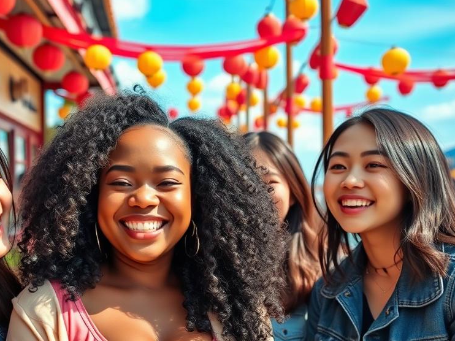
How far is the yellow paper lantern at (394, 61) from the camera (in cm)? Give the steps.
Edge pixels: (380, 61), (410, 61)
Physical span: about 30.4 cm
Span in the image = 410 - 380 = 30 px
Focal length: about 600 px
Distance from the camera = focal length * physical span / span in the image = 600 * 30.4 / 30 = 608.0 cm
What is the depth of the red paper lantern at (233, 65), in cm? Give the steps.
Edge pixels: (222, 65), (247, 65)
Physical span: about 29.0 cm
Span in the image = 247 - 222 = 25 px
Distance from the camera = focal length * physical span / span in the image = 600 * 29.0 / 25 = 696.0 cm
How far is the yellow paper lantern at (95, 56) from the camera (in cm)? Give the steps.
Edge pixels: (82, 57), (112, 57)
Physical span: about 26.8 cm
Span in the image = 112 - 82 = 30 px
Distance from the camera = focal length * physical span / span in the image = 600 * 26.8 / 30 = 536.0 cm
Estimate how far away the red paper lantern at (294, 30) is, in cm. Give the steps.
Edge pixels: (292, 16), (292, 44)
Physical span: about 27.9 cm
Span in the image = 44 - 16 = 28 px
Distance from the camera = focal length * physical span / span in the image = 600 * 27.9 / 28 = 597.9 cm
